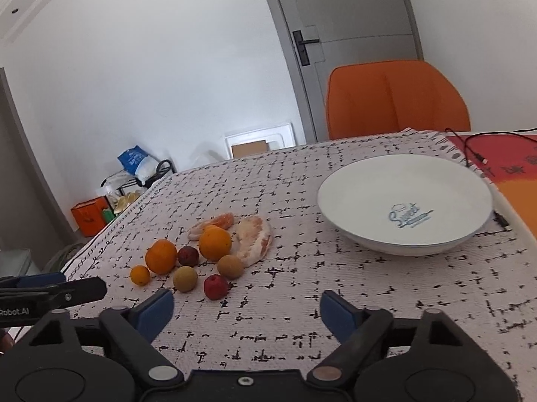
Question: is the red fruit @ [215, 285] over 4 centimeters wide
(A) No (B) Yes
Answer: (A)

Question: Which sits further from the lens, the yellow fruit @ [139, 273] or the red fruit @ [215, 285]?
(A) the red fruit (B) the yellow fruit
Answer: (B)

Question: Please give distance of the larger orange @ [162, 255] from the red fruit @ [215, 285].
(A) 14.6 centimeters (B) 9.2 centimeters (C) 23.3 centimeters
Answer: (B)

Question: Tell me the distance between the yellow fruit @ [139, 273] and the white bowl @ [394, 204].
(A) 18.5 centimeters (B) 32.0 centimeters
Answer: (B)

